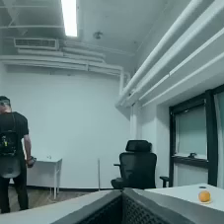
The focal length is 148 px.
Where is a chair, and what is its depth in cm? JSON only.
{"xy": [136, 161], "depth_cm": 200.4}
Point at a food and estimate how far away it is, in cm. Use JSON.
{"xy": [204, 196], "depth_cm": 82.8}
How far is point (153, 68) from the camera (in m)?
1.992
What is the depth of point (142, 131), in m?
3.121
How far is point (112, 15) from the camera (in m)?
2.441
